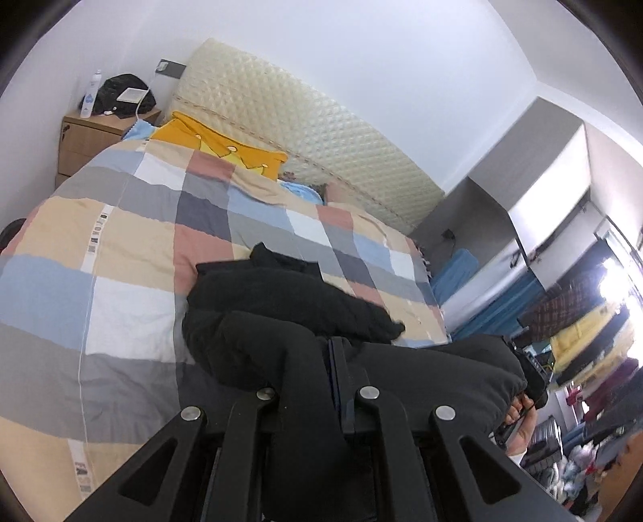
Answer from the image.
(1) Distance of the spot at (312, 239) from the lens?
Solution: around 97cm
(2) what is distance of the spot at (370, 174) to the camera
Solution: around 134cm
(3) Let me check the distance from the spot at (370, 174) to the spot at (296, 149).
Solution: around 46cm
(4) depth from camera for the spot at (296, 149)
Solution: around 116cm
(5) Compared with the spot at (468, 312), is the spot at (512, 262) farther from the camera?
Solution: no
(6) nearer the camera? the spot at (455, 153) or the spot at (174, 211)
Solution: the spot at (174, 211)
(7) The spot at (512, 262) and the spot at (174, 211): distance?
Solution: around 218cm
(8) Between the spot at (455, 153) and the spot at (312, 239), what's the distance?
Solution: around 131cm
